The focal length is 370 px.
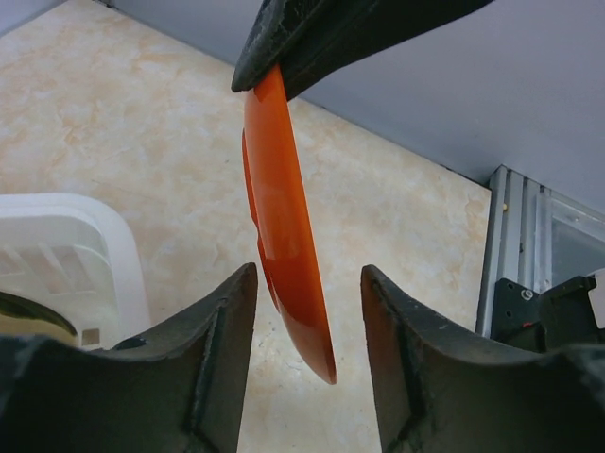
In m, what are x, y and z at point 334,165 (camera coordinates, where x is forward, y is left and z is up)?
(0.508, -0.037, 0.085)

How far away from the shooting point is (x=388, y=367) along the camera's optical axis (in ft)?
0.319

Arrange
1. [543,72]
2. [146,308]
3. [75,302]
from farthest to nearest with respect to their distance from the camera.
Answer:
[543,72], [75,302], [146,308]

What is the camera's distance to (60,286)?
30.1 centimetres

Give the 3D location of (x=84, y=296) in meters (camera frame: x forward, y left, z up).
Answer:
(0.322, 0.196, -0.062)

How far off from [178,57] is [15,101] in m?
0.215

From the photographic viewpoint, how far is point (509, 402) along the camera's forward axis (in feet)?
0.147

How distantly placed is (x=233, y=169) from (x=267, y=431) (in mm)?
294

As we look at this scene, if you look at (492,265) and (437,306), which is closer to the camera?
(437,306)

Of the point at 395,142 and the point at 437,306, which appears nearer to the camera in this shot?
the point at 437,306

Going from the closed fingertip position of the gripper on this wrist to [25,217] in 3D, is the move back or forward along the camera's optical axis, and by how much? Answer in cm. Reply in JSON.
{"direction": "forward", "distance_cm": 7.5}

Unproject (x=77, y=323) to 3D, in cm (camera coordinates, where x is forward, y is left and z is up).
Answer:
(32.5, 20.5, -8.6)

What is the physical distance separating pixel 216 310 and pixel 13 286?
0.919 feet

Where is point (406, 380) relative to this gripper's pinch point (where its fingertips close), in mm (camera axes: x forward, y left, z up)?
(-70, -20, -14)

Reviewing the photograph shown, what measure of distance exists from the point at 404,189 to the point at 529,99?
0.680 feet

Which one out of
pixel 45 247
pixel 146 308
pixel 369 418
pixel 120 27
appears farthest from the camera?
pixel 120 27

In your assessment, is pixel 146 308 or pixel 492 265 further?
pixel 492 265

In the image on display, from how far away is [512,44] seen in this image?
0.454 m

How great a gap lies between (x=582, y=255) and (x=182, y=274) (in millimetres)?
553

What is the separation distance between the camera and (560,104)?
48.8 cm

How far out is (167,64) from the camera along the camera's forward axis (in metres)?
0.529

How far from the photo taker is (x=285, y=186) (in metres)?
0.102

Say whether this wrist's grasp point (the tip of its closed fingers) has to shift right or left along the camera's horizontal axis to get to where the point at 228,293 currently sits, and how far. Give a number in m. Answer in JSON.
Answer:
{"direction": "left", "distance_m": 0.025}

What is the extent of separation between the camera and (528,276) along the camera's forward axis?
0.490 meters

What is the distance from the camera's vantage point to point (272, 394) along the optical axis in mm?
341

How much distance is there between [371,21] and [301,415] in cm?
33.5

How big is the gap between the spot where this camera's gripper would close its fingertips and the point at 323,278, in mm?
270
